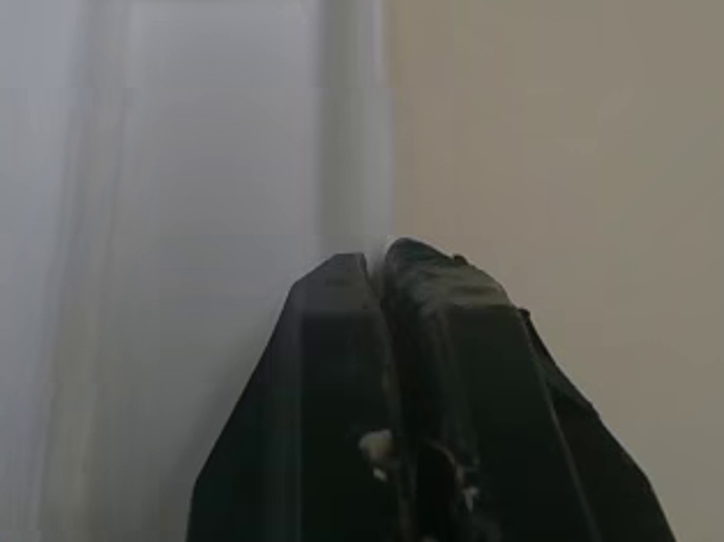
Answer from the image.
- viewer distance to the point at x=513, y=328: 8 centimeters
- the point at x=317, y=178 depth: 12 centimeters
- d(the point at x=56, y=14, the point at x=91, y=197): 3 centimeters
